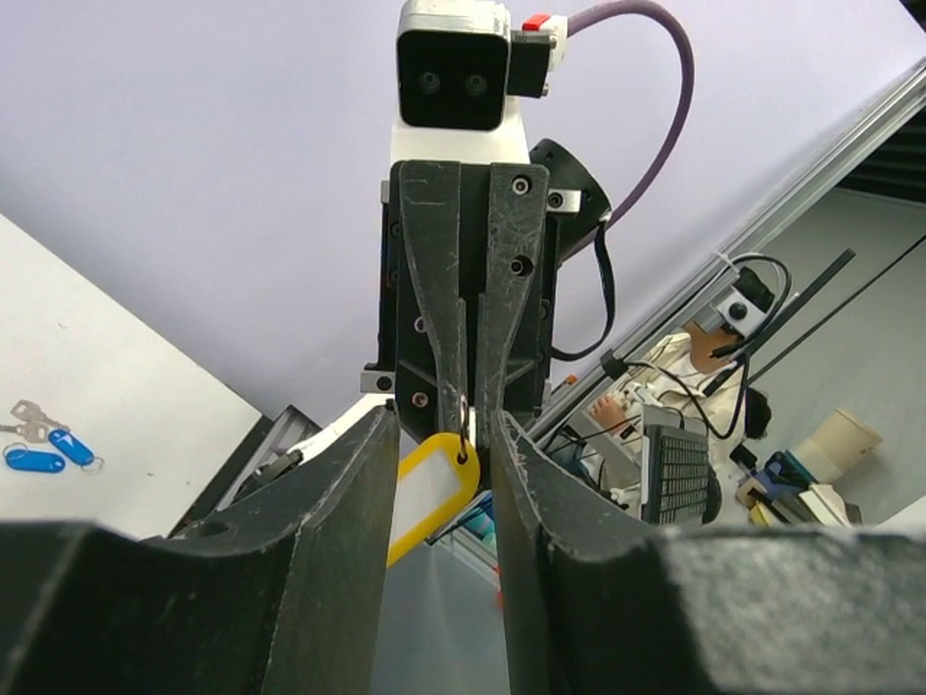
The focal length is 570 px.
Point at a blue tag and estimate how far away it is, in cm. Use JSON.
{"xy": [62, 440], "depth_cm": 56.2}
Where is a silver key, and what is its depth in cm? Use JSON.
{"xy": [34, 433], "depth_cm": 54.6}
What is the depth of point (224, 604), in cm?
4.9
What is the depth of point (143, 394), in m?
0.684
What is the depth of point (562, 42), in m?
0.234
